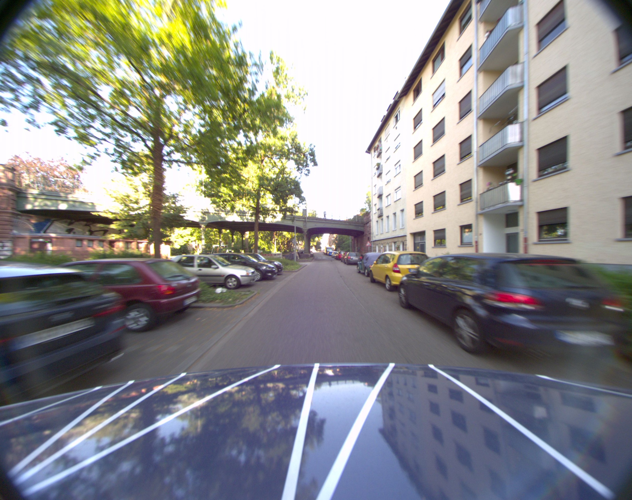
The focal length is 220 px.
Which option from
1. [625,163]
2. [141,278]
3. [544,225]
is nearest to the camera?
[141,278]

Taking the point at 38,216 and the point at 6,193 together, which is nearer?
the point at 6,193

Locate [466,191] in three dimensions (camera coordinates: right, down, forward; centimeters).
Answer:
(940, -383, 1398)

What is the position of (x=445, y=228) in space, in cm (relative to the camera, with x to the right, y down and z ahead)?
(929, -176, 1609)

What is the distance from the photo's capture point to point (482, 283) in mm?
3140

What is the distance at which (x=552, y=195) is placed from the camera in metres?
8.96

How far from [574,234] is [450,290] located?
8615 mm

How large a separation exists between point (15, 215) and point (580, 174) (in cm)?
3348

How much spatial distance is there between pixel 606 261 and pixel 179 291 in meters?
12.8

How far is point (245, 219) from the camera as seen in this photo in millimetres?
27550

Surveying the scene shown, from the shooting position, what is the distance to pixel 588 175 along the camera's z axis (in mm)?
7776

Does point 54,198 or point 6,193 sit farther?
point 54,198

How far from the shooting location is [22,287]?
222 centimetres

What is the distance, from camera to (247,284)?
8.90 meters

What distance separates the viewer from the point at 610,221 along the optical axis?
7.22 meters

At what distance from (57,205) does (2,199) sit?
107 inches

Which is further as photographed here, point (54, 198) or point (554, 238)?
point (54, 198)

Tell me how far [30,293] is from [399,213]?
1009 inches

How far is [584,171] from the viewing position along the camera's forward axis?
311 inches

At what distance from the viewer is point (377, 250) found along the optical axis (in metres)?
32.9

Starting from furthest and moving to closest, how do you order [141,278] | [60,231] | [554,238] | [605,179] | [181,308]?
1. [60,231]
2. [554,238]
3. [605,179]
4. [181,308]
5. [141,278]

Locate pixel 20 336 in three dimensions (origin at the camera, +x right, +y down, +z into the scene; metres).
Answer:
(-2.46, 0.69, 1.84)

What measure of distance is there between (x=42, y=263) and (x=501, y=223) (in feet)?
70.7
